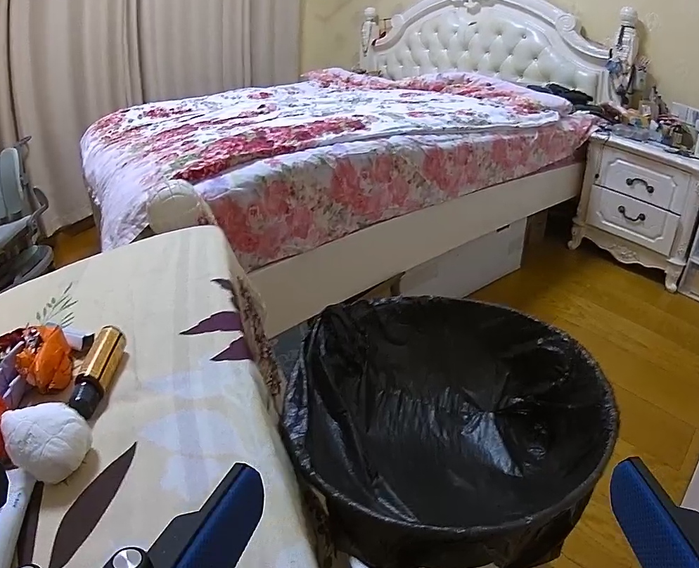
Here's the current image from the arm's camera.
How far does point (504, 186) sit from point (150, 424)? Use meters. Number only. 1.29
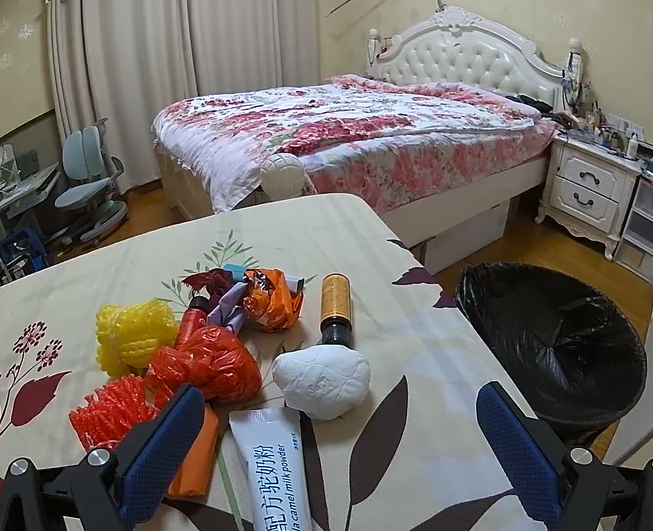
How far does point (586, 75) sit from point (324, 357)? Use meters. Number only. 2.32
